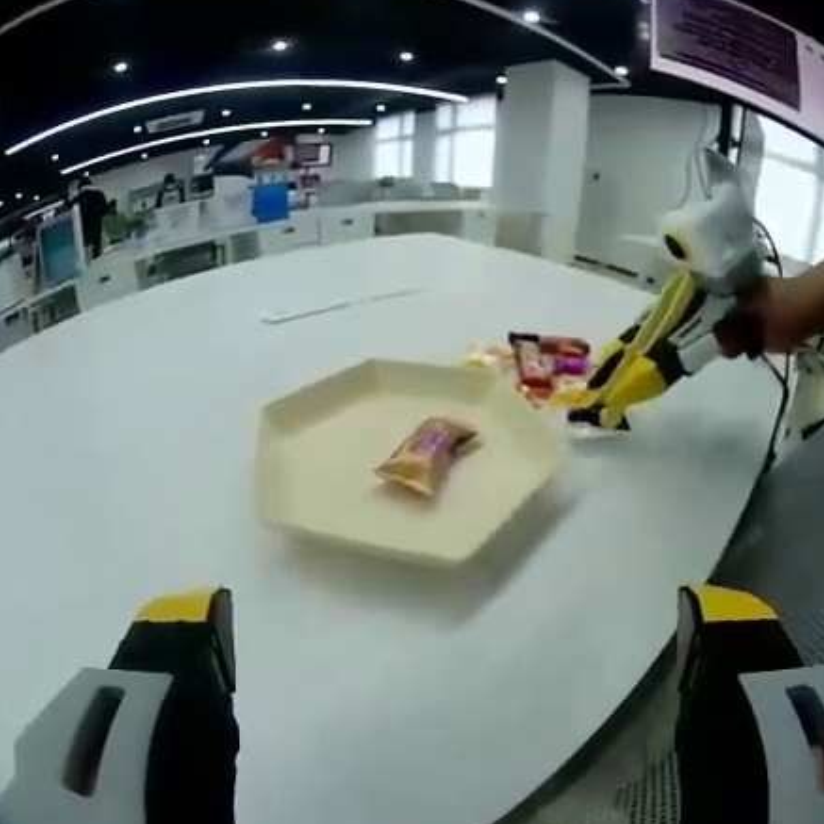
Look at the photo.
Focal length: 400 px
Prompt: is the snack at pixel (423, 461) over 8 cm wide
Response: Nope.

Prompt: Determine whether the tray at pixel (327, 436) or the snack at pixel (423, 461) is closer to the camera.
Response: snack

